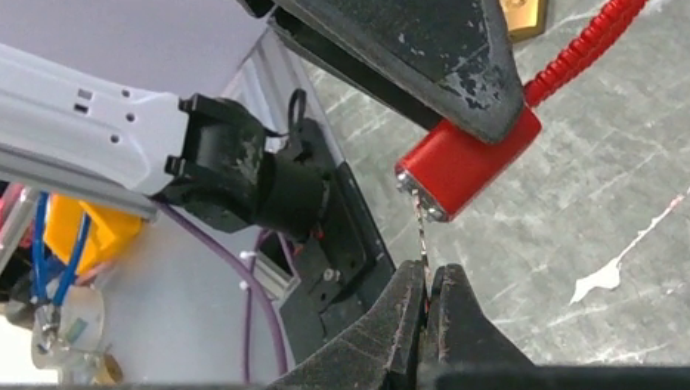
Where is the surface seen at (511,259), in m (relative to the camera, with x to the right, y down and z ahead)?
(0.108, 0.042, 0.404)

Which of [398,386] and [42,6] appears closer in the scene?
[398,386]

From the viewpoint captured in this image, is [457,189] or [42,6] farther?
[42,6]

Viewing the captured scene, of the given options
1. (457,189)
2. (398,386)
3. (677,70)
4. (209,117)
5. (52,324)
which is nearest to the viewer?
(398,386)

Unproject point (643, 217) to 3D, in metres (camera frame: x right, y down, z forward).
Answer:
(0.168, 0.013, 0.338)

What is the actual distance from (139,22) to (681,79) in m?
0.592

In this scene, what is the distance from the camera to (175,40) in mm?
773

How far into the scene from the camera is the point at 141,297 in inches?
32.80

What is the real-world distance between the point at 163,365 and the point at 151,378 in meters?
0.025

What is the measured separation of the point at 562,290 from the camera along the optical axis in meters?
0.367

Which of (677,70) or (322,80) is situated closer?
(677,70)

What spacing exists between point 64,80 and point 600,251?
0.350 metres

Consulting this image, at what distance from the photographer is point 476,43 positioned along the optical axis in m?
0.139

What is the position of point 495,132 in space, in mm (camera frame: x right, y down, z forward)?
(33, -14, 136)

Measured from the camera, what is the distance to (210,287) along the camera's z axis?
70.7cm

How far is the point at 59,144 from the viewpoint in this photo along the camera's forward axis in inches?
17.62

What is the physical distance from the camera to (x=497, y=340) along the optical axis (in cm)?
9.3

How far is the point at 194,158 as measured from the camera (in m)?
0.482

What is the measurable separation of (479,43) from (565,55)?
0.076 feet

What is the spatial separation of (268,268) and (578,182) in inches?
12.95

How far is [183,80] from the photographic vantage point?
2.660 ft

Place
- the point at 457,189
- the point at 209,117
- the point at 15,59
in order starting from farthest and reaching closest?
the point at 209,117, the point at 15,59, the point at 457,189

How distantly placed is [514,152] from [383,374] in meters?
0.077
